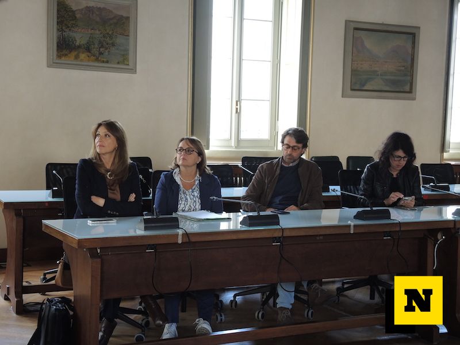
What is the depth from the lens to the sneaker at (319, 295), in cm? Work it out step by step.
Edges: (309, 297), (334, 297)
Physical size across the line of sight: about 18.8 cm
Size in pixels = 334 - 309 = 25 px
Focal length: about 770 px
Depth = focal length * physical size / size in pixels = 770 * 18.8 / 25 = 579.0 cm
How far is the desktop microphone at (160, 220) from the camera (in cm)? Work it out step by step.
Edges: (143, 221), (178, 220)
Physical size across the line of sight: about 19.8 cm
Size in pixels = sqrt((178 - 143)^2 + (221 - 220)^2) = 35 px
Depth = focal length * physical size / size in pixels = 770 * 19.8 / 35 = 435.6 cm
